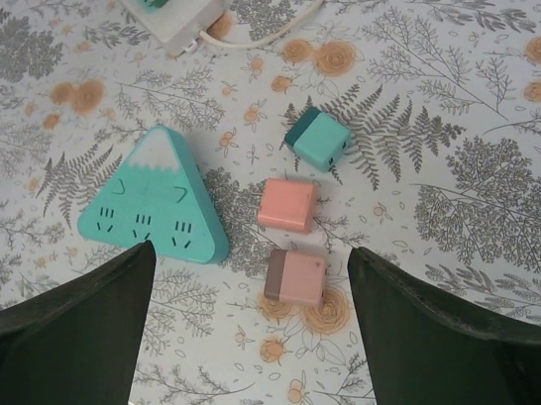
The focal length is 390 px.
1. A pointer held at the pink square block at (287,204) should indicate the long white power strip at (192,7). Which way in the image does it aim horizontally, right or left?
left
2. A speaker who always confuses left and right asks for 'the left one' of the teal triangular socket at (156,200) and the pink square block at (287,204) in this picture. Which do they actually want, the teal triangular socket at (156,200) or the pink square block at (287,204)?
the pink square block
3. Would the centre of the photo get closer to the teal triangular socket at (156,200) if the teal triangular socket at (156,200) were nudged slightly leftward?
no
